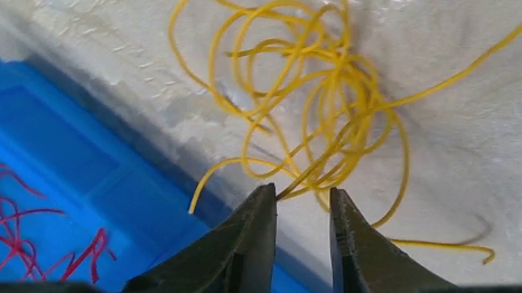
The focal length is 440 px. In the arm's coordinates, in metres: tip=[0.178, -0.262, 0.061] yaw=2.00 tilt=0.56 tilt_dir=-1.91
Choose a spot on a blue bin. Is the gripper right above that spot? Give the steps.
Blue bin: pixel (31, 140)
Going straight down, the gripper lands at: (348, 142)
Offset right in the image ~ -0.135 m
Offset up in the image ~ -0.006 m
Image right, in the arm's axes = (cos(yaw), sin(yaw)) = (cos(2.00), sin(2.00)) = (-0.416, 0.909)
Image up, in the arm's axes = (-sin(yaw), cos(yaw)) = (-0.909, -0.416)
Move = offset right * image right + offset up * image up = -0.135 * (-0.416, 0.909) + (-0.006) * (-0.909, -0.416) = (0.062, -0.120) m
New position = tip + move = (0.178, -0.262) + (0.062, -0.120) = (0.240, -0.382) m
Distance to move = sqrt(0.062**2 + (-0.120)**2) = 0.135 m
Lined up (within 0.02 m)? 0.135 >= 0.02, so no
